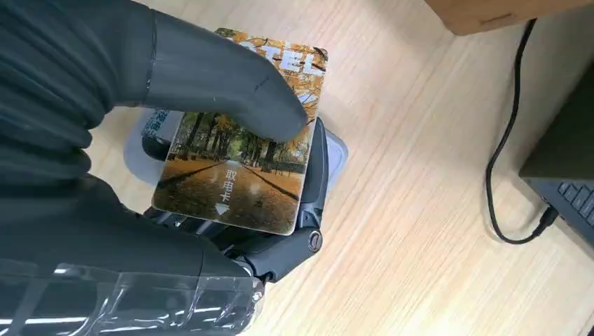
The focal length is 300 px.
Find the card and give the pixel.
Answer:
(241, 164)

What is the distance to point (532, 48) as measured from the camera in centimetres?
28.1

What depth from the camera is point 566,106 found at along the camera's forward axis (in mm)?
300
